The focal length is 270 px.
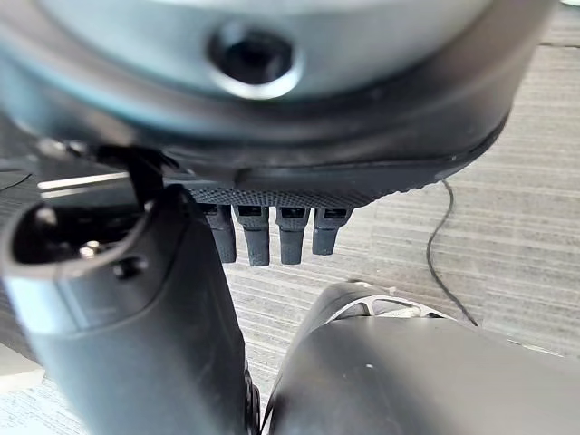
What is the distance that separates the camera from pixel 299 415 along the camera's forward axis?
3.68 inches

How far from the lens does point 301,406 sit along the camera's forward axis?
0.322ft

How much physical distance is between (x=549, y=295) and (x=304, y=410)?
660 millimetres

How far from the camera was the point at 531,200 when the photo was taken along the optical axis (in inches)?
21.70

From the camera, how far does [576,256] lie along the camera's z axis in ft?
1.69

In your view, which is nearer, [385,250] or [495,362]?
[495,362]

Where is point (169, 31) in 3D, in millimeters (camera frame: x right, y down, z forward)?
(-17, -28, 39)

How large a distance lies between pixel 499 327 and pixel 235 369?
2.192 feet

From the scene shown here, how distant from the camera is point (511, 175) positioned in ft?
1.87

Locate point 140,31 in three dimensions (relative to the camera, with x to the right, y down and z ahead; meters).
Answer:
(-0.021, -0.028, 0.039)

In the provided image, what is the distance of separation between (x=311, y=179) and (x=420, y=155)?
0.03 metres

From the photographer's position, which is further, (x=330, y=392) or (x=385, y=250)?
(x=385, y=250)

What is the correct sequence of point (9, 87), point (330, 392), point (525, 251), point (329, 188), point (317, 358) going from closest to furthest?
point (9, 87)
point (329, 188)
point (330, 392)
point (317, 358)
point (525, 251)

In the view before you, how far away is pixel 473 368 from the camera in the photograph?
10.9cm

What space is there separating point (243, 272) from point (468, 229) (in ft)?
1.81

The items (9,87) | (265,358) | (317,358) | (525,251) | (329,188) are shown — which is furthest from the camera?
(265,358)

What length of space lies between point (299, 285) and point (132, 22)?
0.68 m

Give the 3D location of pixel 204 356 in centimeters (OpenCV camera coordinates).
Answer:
(-1.7, 2.6, 5.5)

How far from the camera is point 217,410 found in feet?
0.19

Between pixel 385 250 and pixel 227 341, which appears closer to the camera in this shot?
pixel 227 341

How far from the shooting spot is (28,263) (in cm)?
4.4

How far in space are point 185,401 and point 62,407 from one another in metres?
1.35

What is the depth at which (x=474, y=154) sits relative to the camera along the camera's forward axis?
0.07m
